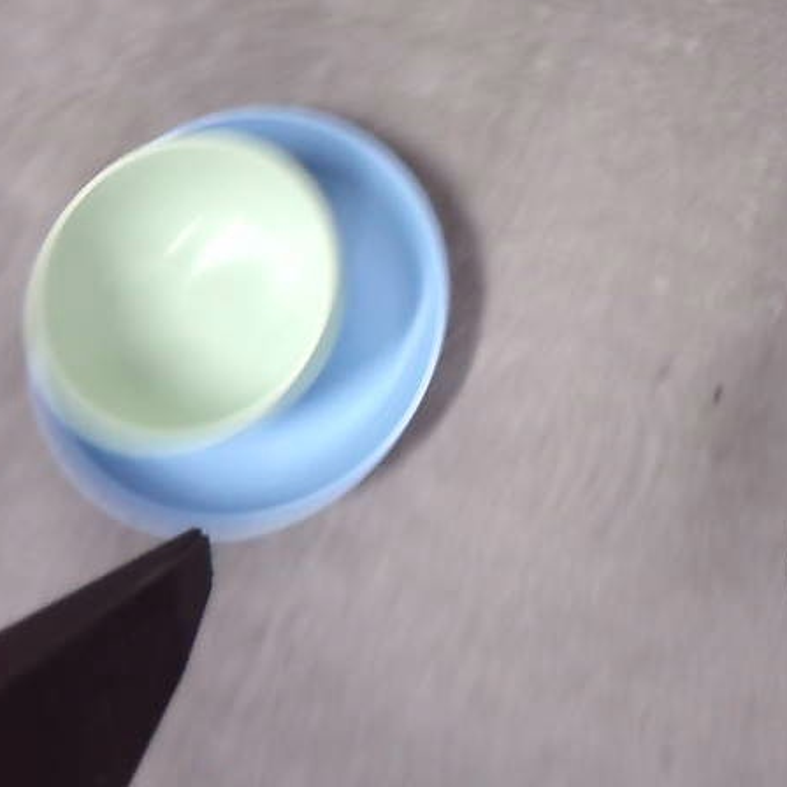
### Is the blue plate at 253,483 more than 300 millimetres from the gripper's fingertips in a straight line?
No

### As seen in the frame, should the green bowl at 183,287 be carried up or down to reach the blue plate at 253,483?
Down

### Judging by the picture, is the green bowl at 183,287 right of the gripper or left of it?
Left

